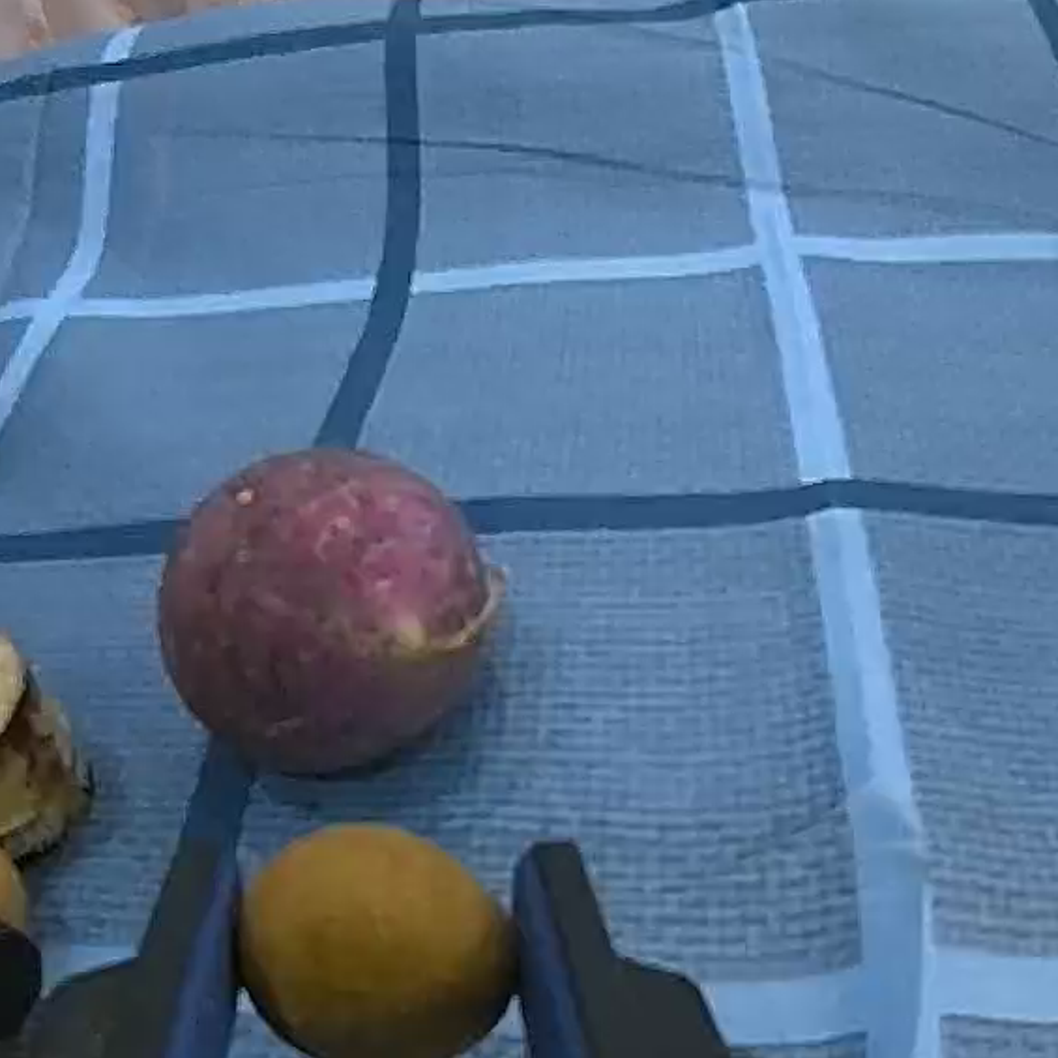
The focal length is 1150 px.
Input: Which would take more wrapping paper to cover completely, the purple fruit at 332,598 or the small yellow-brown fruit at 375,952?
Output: the purple fruit
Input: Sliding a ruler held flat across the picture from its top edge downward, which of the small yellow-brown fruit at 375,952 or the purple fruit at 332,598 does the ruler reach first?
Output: the purple fruit
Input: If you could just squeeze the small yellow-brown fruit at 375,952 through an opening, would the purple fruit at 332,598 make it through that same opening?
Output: no
